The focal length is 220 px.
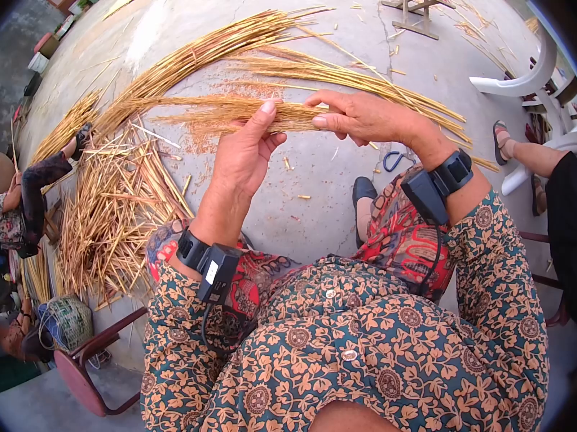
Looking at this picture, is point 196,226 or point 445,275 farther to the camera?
point 445,275

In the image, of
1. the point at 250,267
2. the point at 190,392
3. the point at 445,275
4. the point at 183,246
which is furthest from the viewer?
the point at 250,267

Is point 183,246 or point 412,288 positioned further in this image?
point 412,288

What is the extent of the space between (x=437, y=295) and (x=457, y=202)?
0.197 metres

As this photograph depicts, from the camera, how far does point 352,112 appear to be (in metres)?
0.232

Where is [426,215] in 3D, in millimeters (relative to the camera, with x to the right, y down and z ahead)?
(165, -2, 230)

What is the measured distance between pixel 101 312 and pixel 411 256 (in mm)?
1284

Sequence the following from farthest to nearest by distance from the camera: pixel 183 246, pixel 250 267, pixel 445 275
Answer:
1. pixel 250 267
2. pixel 445 275
3. pixel 183 246

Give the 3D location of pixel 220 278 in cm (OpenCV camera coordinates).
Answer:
(-7.1, 6.5, 21.9)

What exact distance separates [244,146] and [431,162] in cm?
21.2

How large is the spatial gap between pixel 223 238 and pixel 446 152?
0.281 m

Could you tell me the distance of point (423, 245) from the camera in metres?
0.289

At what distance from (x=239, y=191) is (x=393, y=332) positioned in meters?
0.229

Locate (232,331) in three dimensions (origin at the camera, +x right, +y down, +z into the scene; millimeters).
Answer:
(-93, 197, 333)

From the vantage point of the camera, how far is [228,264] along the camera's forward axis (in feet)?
0.710

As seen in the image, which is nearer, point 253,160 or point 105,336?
point 253,160

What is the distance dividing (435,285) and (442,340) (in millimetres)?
178

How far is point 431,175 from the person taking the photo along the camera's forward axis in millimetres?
217

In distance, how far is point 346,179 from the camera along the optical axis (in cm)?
70.9

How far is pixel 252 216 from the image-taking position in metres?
0.723

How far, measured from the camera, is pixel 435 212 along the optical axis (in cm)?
21.6

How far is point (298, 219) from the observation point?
0.711 m

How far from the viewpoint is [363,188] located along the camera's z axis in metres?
0.679
